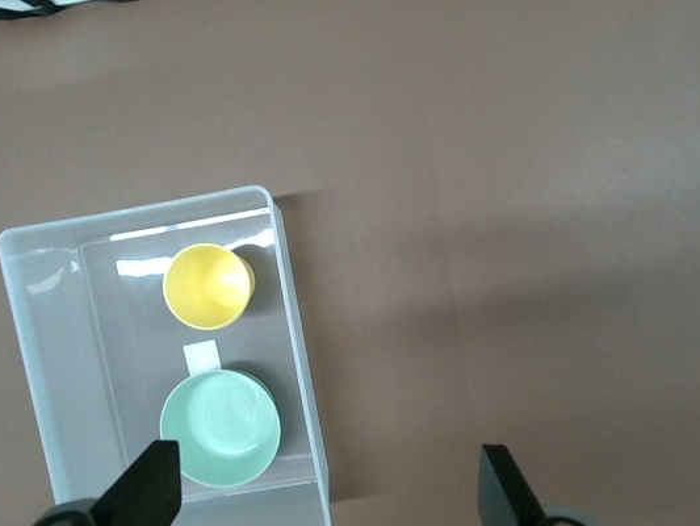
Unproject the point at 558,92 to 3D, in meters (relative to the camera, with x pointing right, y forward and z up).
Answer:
(0.215, 0.520, 0.175)

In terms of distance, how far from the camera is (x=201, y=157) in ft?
1.755

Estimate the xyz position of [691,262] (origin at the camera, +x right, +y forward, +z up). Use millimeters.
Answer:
(359, 521, 1)

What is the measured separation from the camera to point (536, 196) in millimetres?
524

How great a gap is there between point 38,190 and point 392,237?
0.374 m

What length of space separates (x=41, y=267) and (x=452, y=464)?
1.499 feet

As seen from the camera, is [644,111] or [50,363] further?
[644,111]

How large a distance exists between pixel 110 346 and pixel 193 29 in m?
0.342

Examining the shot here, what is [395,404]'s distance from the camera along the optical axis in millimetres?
537

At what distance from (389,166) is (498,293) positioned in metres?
0.175

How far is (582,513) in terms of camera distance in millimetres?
533

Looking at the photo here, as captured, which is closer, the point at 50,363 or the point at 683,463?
the point at 50,363

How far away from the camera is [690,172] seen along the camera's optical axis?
0.518m

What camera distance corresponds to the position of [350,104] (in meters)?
0.528

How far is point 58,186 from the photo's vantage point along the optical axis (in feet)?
1.774

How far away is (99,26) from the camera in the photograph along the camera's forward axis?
535mm

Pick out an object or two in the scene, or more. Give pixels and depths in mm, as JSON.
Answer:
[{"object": "bowl", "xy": [219, 429], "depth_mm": 542}, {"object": "cup", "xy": [206, 286], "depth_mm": 520}]
